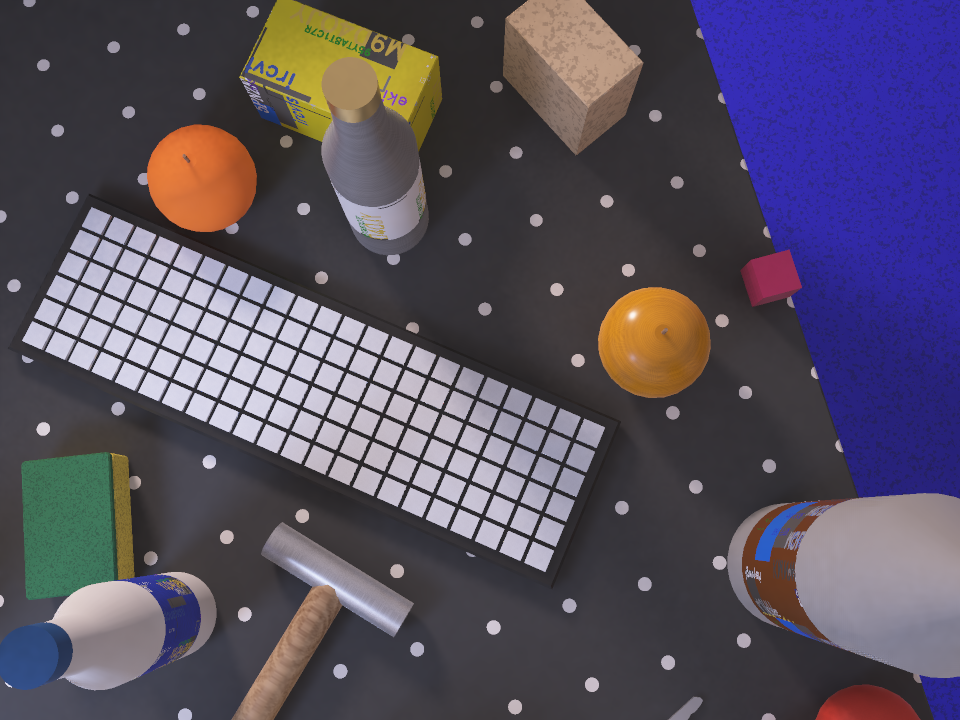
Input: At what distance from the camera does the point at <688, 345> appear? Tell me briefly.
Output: The camera is 0.665 m from the point at <688, 345>.
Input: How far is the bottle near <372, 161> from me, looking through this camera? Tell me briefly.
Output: Around 0.584 m.
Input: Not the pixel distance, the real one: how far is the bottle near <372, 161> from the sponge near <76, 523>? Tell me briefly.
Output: Best guess: 0.327 m.
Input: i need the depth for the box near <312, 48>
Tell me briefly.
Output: 0.697 m or so.
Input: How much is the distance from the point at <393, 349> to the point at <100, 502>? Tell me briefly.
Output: 0.228 m
